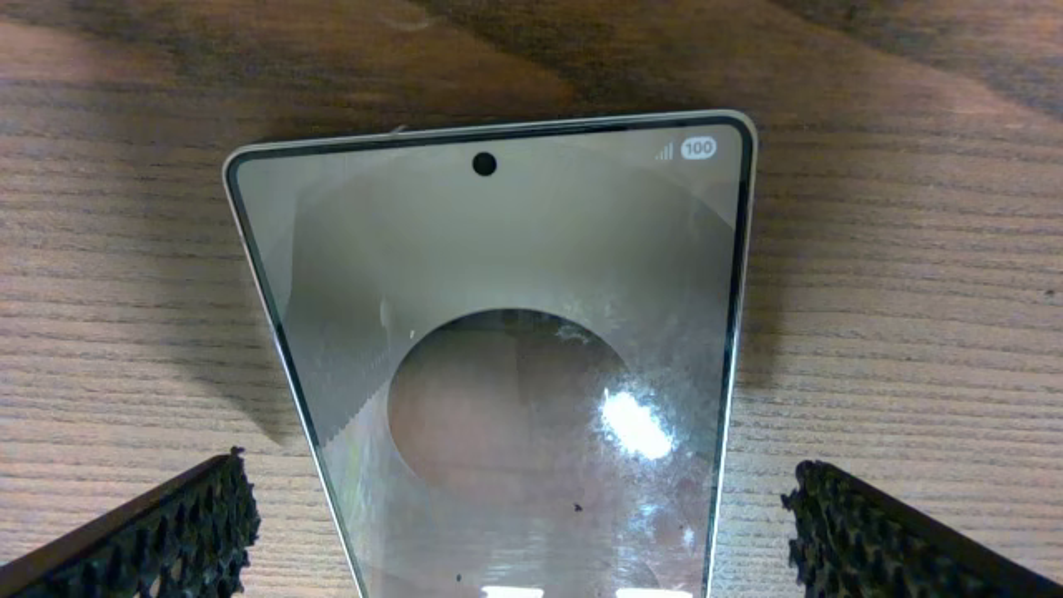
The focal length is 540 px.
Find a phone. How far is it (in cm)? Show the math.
Position in the image: (500, 264)
Edge pixels: (289, 381), (735, 351)
Size in the image = √((735 − 289)² + (381 − 351)²) = 447 px
Actual size ≈ 8.5 cm
Distance from the camera = focal length × actual size / size in the image = 540 × 8.5 / 447 = 10.3 cm
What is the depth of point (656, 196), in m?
0.090
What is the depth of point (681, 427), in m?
0.110
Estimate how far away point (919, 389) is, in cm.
10.9
